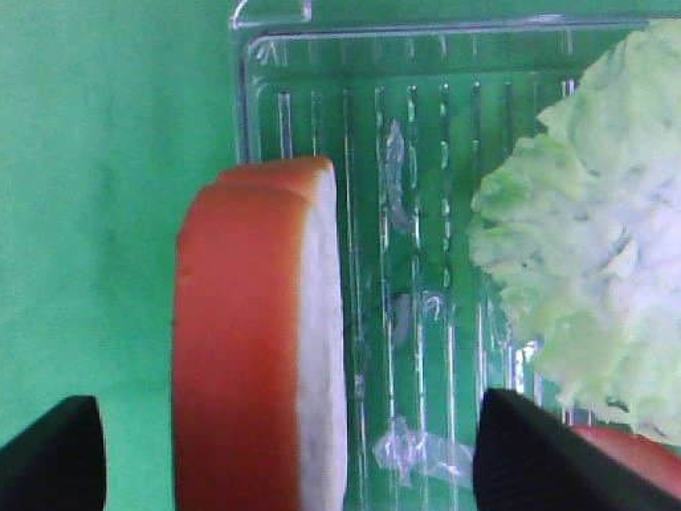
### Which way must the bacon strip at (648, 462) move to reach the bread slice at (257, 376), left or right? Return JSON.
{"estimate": "left"}

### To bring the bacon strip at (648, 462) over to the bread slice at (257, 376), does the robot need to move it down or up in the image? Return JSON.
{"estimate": "up"}

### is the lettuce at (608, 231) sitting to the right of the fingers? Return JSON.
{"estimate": true}

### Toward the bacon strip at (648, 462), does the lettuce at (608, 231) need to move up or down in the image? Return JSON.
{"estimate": "down"}

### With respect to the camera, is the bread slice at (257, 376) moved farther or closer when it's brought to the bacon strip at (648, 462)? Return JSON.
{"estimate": "farther"}

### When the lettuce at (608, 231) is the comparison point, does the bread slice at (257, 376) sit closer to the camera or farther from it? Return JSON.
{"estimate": "closer"}

